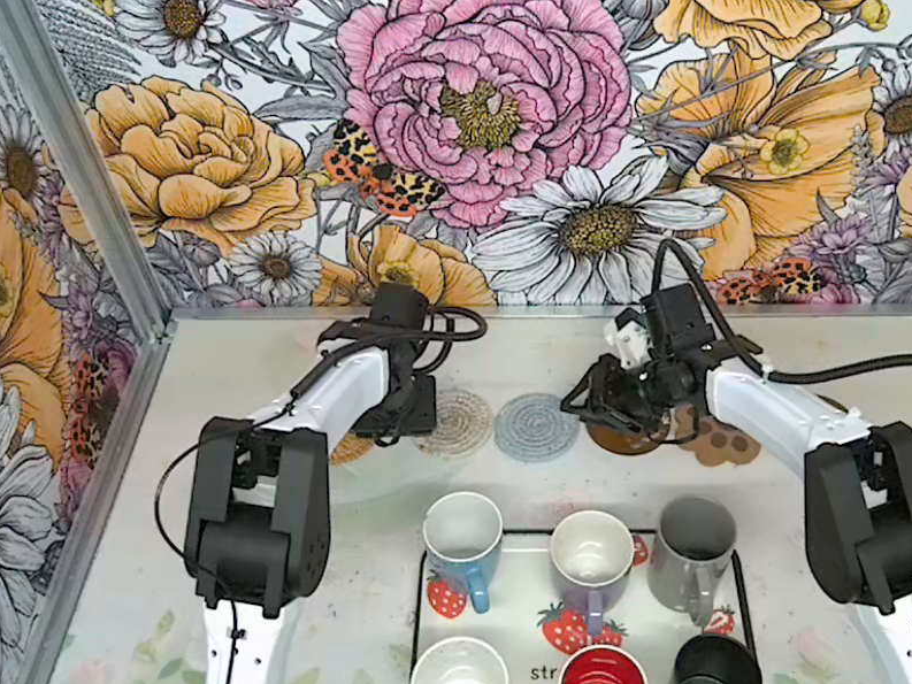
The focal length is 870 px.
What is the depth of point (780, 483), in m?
1.07
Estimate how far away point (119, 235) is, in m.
1.15
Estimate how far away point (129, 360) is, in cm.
123.7
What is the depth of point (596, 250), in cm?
121.5
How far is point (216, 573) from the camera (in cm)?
64.3
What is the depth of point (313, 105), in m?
1.04
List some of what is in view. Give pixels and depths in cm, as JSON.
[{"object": "grey mug", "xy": [696, 531], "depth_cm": 90.8}, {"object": "blue floral mug", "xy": [461, 530], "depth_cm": 94.2}, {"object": "purple white mug", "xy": [594, 548], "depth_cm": 93.1}, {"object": "strawberry print serving tray", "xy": [544, 650], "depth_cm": 92.7}, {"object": "black mug", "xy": [719, 677], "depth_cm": 88.0}]
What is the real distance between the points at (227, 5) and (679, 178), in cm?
56.6
